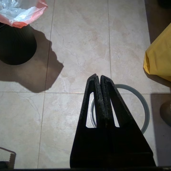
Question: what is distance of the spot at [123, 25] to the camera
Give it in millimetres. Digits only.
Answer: 785

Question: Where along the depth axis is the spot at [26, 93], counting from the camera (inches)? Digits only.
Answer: 26.7

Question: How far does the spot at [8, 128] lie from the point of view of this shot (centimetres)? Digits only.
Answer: 63.1

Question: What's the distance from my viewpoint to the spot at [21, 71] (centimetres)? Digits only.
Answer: 71.1

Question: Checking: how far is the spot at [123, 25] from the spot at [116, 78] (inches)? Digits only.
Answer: 11.5

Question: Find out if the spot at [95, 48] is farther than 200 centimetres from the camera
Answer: no

